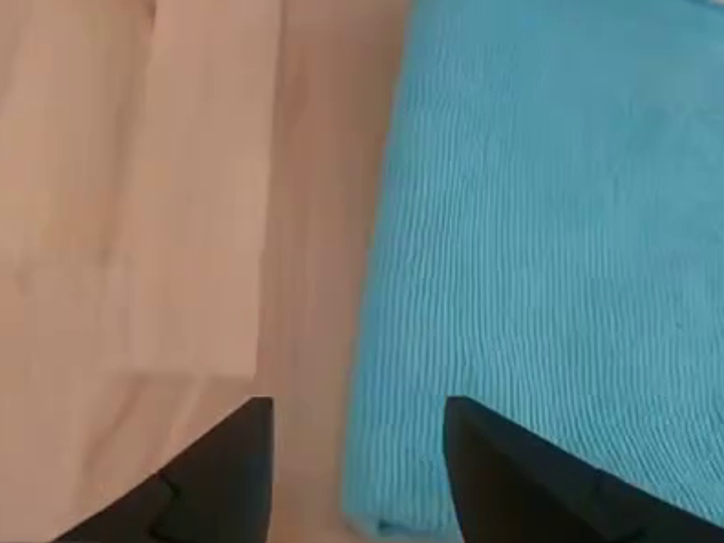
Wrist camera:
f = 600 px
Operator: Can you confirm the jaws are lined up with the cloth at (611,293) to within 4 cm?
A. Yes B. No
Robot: B
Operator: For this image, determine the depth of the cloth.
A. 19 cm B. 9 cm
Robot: A
